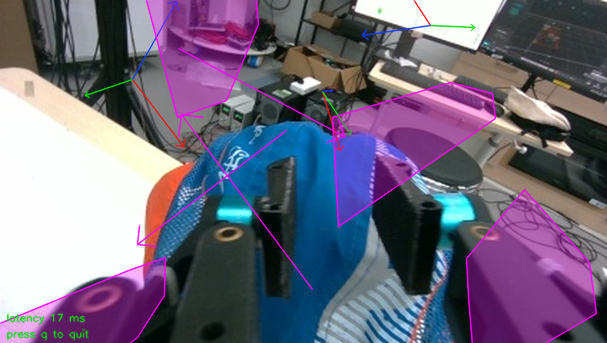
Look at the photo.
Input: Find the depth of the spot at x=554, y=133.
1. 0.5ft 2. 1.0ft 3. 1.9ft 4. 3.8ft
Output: 4
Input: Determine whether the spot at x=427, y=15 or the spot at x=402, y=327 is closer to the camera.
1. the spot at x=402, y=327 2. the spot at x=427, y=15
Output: 1
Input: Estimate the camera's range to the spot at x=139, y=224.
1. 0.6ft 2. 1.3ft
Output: 2
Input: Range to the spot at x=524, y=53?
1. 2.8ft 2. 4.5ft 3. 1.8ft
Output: 2
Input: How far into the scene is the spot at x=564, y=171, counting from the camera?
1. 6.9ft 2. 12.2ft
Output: 1
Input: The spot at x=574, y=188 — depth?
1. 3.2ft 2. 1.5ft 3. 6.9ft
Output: 3
